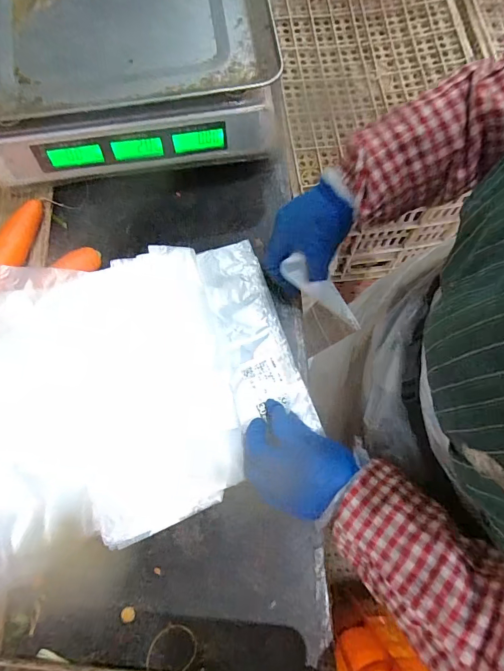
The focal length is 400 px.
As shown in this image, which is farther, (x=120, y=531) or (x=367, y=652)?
(x=367, y=652)

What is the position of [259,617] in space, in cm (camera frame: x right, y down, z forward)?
(0.7, 25.6, 36.7)

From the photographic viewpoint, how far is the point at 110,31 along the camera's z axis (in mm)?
398

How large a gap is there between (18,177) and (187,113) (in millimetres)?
195

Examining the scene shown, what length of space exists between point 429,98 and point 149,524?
436mm

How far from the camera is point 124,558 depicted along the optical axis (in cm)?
37.9

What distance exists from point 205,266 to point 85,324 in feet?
0.462

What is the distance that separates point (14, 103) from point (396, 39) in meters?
0.765

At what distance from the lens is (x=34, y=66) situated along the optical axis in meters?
0.387

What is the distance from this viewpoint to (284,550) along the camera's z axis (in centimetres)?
38.0

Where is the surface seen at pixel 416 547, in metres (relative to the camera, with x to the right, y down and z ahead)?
(0.119, 0.154, 0.292)

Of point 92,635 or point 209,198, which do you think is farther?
point 209,198

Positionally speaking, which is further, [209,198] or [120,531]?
[209,198]

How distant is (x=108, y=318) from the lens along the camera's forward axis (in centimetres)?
40.4

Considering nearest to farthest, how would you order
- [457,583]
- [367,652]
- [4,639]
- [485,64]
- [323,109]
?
[457,583]
[485,64]
[4,639]
[367,652]
[323,109]

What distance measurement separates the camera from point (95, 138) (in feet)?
1.359

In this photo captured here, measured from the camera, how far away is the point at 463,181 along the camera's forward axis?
33.1 centimetres

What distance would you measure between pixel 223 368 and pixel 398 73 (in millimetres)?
737

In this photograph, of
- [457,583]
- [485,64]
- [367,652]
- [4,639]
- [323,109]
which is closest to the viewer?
[457,583]

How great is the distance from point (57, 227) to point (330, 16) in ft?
2.389

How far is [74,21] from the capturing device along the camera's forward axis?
399 mm

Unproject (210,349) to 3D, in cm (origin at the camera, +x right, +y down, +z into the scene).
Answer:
(-4.4, 1.4, 42.2)

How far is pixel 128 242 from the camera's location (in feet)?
1.480
